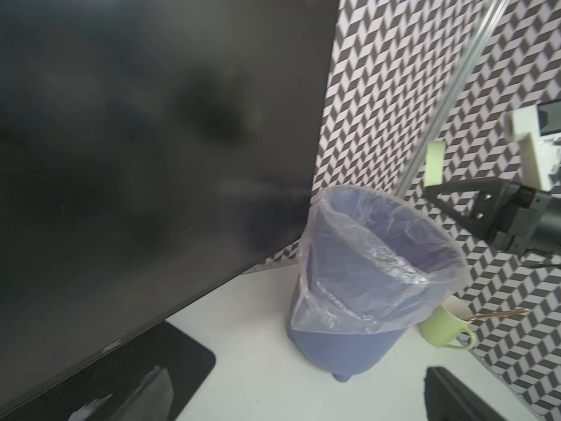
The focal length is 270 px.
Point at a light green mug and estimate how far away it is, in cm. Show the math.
Pixel: (444, 324)
Opposite edges: (435, 346), (470, 311)
Size in the image = √((470 - 435)² + (346 - 311)²) = 49 px
True size ≈ 10.8 cm
Distance = focal length · true size / size in the image = 270 · 10.8 / 49 = 59.5 cm
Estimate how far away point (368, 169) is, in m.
0.74
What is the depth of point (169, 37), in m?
0.20
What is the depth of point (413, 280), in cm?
33.7
